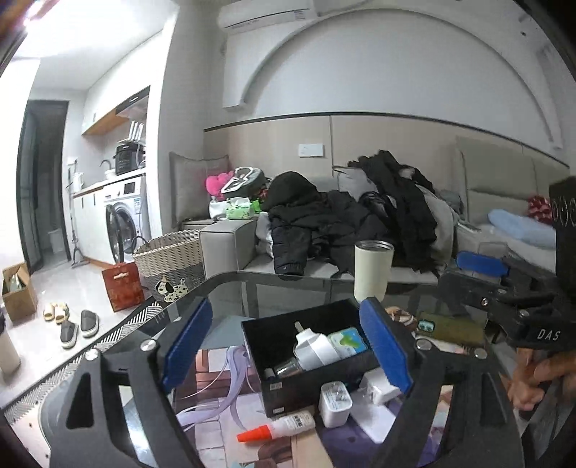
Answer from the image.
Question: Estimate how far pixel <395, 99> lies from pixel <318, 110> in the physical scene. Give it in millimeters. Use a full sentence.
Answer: The actual distance between pixel <318, 110> and pixel <395, 99> is close to 579 millimeters.

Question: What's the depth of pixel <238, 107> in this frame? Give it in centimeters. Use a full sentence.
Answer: The camera sees pixel <238, 107> at a depth of 149.4 centimeters.

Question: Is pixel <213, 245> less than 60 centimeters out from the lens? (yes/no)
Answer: No.

